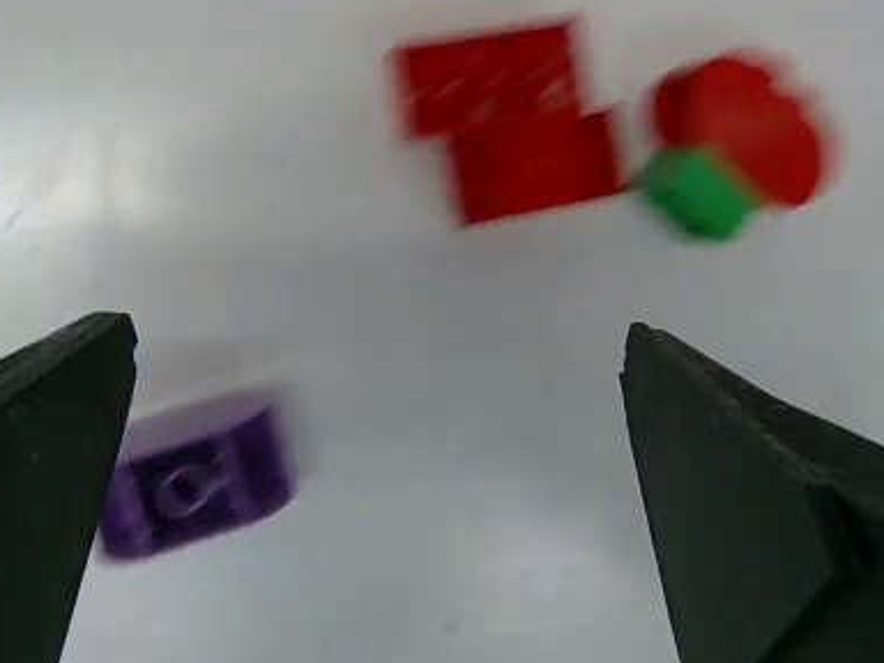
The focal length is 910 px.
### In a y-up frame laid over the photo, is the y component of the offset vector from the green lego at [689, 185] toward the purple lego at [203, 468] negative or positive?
negative

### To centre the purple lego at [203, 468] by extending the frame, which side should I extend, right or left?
left

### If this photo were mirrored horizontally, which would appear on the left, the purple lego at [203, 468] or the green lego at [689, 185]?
the green lego

